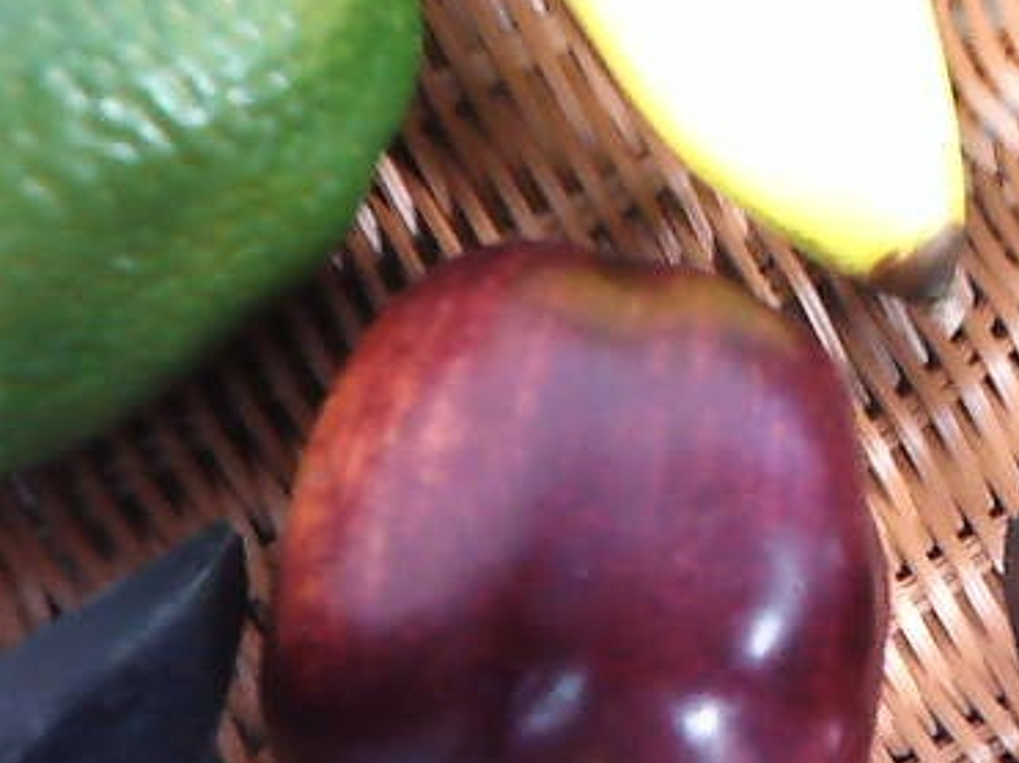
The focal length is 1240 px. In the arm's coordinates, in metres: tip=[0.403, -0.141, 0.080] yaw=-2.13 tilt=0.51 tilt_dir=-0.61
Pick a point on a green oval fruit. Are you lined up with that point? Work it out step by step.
Green oval fruit: at (34, 144)
Going straight down, the gripper lands at: (640, 553)
Offset right in the picture: about -0.055 m
Offset up in the picture: about 0.039 m
Picture right, in the arm's axes = (cos(yaw), sin(yaw)) = (cos(-2.13), sin(-2.13)) = (-0.531, -0.848)
Picture up, in the arm's axes = (-sin(yaw), cos(yaw)) = (0.848, -0.531)
Move = offset right * picture right + offset up * picture up = -0.055 * (-0.531, -0.848) + 0.039 * (0.848, -0.531) = (0.062, 0.026) m
New position = tip + move = (0.403, -0.141) + (0.062, 0.026) = (0.465, -0.115) m
Distance to move = sqrt(0.062^2 + 0.026^2) = 0.067 m
Lined up (within 0.02 m)? 0.067 >= 0.02, so no
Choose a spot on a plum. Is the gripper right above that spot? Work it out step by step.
Plum: at (583, 569)
Going straight down, the gripper lands at: (640, 553)
Offset right in the picture: about -0.006 m
Offset up in the picture: about 0.000 m
Picture right, in the arm's axes = (cos(yaw), sin(yaw)) = (cos(-2.13), sin(-2.13)) = (-0.531, -0.848)
Picture up, in the arm's axes = (-sin(yaw), cos(yaw)) = (0.848, -0.531)
Move = offset right * picture right + offset up * picture up = -0.006 * (-0.531, -0.848) + 0.000 * (0.848, -0.531) = (0.003, 0.005) m
New position = tip + move = (0.403, -0.141) + (0.003, 0.005) = (0.406, -0.136) m
Distance to move = sqrt(0.003^2 + 0.005^2) = 0.006 m
Lined up (within 0.02 m)? 0.006 < 0.02, so yes
